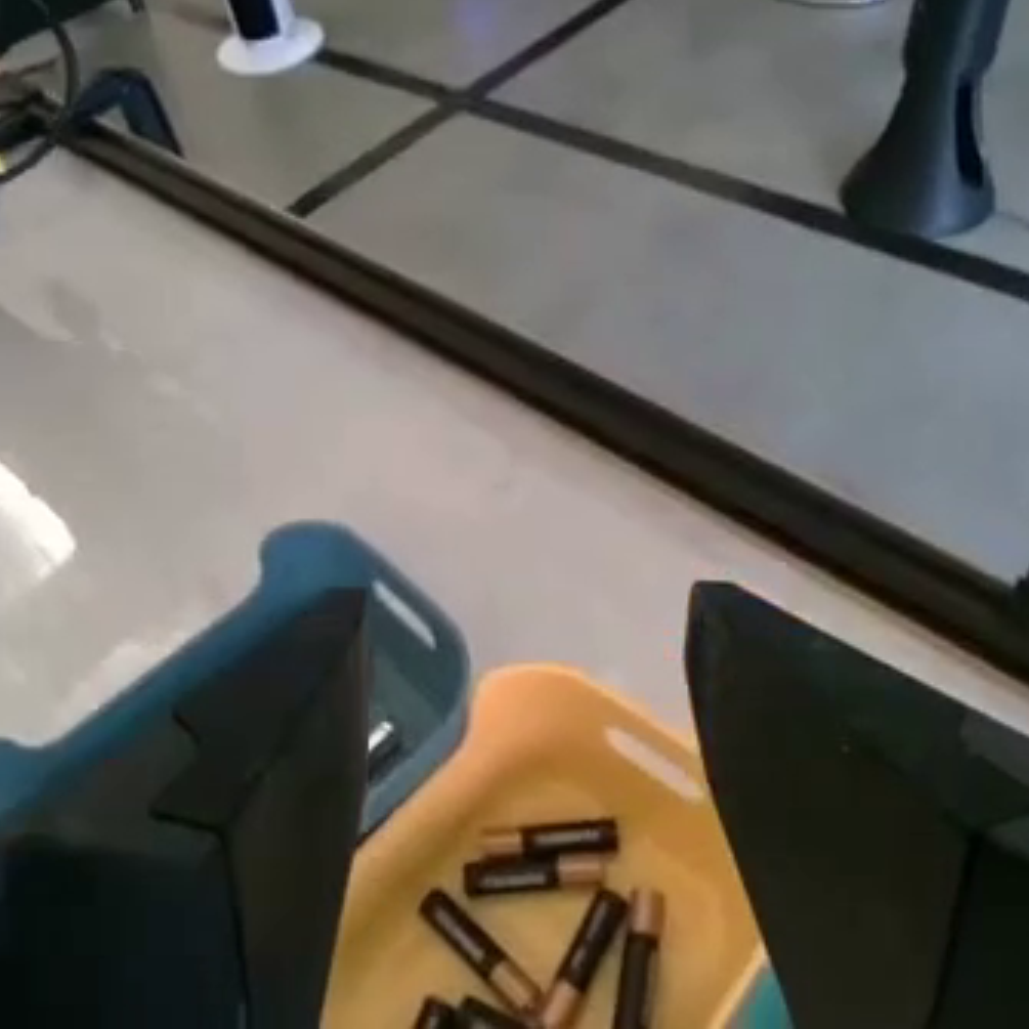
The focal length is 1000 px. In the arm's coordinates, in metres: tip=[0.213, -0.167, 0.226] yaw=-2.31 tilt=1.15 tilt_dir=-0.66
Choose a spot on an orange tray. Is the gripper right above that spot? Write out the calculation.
Orange tray: at (560, 757)
Where the gripper would land: below the picture
Gap right in the picture ≈ -0.006 m
Gap up in the picture ≈ 0.096 m
Picture right, in the arm's axes = (cos(yaw), sin(yaw)) = (cos(-2.31), sin(-2.31)) = (-0.674, -0.739)
Picture up, in the arm's axes = (-sin(yaw), cos(yaw)) = (0.739, -0.674)
Move = gap right × picture right + gap up × picture up = -0.006 × (-0.674, -0.739) + 0.096 × (0.739, -0.674) = (0.075, -0.060) m
Goal = tip + move = (0.213, -0.167) + (0.075, -0.060) = (0.288, -0.227) m
Distance to move = √(0.075² + (-0.060)²) = 0.096 m
Lined up (within 0.02 m)? 0.096 ≥ 0.02, so no
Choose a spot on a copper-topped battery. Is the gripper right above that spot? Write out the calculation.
Copper-topped battery: at (453, 923)
Where the gripper would land: below the picture
Gap right in the picture ≈ -0.043 m
Gap up in the picture ≈ 0.050 m
Picture right, in the arm's axes = (cos(yaw), sin(yaw)) = (cos(-2.31), sin(-2.31)) = (-0.674, -0.739)
Picture up, in the arm's axes = (-sin(yaw), cos(yaw)) = (0.739, -0.674)
Move = gap right × picture right + gap up × picture up = -0.043 × (-0.674, -0.739) + 0.050 × (0.739, -0.674) = (0.066, -0.002) m
Goal = tip + move = (0.213, -0.167) + (0.066, -0.002) = (0.279, -0.169) m
Distance to move = √(0.066² + (-0.002)²) = 0.066 m
Lined up (within 0.02 m)? 0.066 ≥ 0.02, so no
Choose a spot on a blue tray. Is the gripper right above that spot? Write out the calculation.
Blue tray: at (314, 557)
Where the gripper would land: below the picture
Gap right in the picture ≈ -0.085 m
Gap up in the picture ≈ 0.162 m
Picture right, in the arm's axes = (cos(yaw), sin(yaw)) = (cos(-2.31), sin(-2.31)) = (-0.674, -0.739)
Picture up, in the arm's axes = (-sin(yaw), cos(yaw)) = (0.739, -0.674)
Move = gap right × picture right + gap up × picture up = -0.085 × (-0.674, -0.739) + 0.162 × (0.739, -0.674) = (0.177, -0.046) m
Goal = tip + move = (0.213, -0.167) + (0.177, -0.046) = (0.390, -0.213) m
Distance to move = √(0.177² + (-0.046)²) = 0.183 m
Lined up (within 0.02 m)? 0.183 ≥ 0.02, so no
